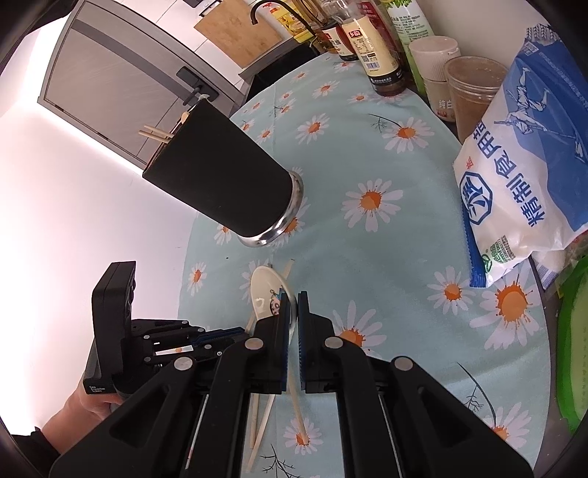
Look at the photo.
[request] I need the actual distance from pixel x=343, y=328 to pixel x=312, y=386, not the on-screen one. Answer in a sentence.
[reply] The distance is about 4.6 inches.
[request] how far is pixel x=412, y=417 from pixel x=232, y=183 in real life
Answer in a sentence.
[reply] My estimate is 8.8 inches.
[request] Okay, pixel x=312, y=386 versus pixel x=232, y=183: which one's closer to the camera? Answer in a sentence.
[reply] Pixel x=312, y=386 is closest.
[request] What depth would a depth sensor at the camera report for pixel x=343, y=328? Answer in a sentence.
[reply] It's 7.0 inches away.
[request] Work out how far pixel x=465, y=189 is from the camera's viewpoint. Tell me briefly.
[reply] Looks like 5.0 inches.
